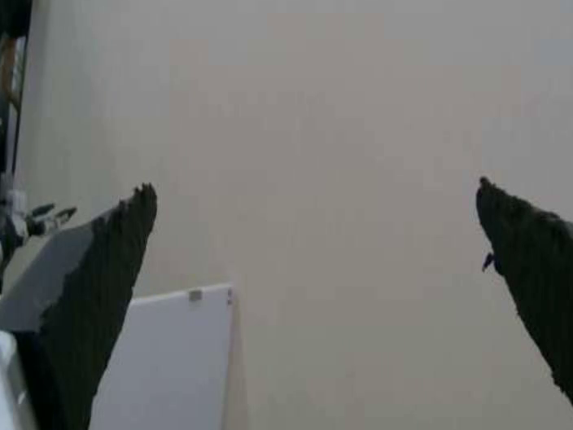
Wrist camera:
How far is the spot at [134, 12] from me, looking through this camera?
About 53 inches
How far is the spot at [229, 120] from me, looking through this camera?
About 45 inches
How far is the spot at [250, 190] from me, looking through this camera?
About 43 inches
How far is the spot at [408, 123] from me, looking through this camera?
About 35 inches
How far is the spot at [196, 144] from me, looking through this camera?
About 47 inches
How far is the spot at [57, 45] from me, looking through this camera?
About 61 inches
